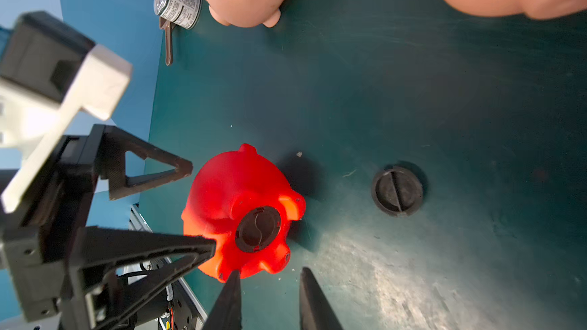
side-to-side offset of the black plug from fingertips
0.6 cm to the left

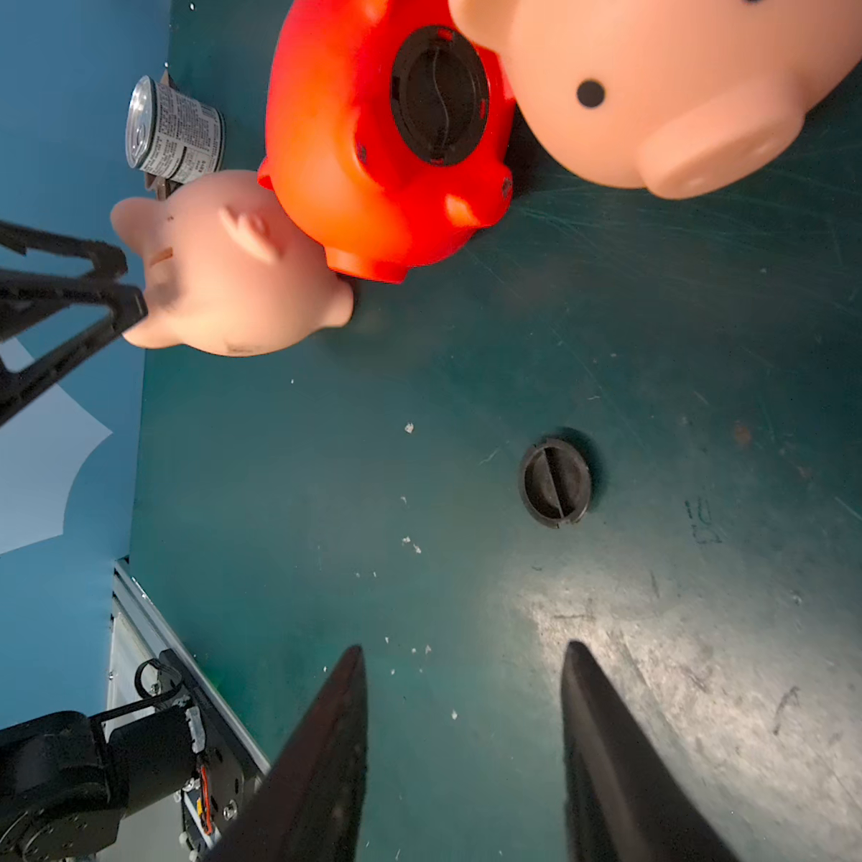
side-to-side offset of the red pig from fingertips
3.8 cm to the left

